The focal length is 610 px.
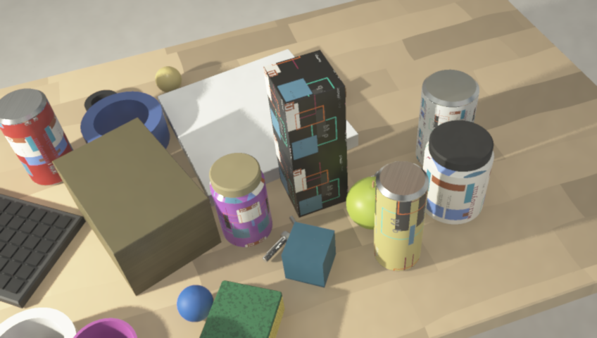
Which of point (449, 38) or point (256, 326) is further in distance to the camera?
point (449, 38)

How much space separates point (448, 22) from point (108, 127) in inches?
22.29

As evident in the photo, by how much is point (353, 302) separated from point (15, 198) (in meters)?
0.46

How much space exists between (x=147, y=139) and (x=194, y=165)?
7.7 cm

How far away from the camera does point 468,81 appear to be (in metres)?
0.71

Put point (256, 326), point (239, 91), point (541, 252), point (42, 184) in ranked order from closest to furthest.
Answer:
point (256, 326) → point (541, 252) → point (42, 184) → point (239, 91)

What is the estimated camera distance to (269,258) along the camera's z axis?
70.3 centimetres

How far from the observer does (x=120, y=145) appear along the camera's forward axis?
2.417ft

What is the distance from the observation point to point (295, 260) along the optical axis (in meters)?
0.66

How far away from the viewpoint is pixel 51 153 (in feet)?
2.56

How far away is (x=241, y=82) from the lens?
0.90 meters

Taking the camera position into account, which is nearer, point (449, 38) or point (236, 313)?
point (236, 313)

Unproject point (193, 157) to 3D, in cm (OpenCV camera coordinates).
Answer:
(-13.9, -1.5, 80.1)

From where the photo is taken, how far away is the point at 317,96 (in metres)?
0.62

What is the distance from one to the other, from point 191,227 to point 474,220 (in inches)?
13.17

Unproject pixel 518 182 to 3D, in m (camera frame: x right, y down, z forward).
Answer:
(0.276, 0.017, 0.760)

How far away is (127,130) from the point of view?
0.75 m

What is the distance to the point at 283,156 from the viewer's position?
0.71 m

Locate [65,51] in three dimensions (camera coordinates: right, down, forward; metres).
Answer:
(-0.829, -0.418, 2.158)

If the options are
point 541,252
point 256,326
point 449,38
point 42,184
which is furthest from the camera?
point 449,38

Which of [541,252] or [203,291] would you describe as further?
[541,252]

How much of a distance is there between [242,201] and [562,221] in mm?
378

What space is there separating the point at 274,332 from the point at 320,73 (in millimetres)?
276
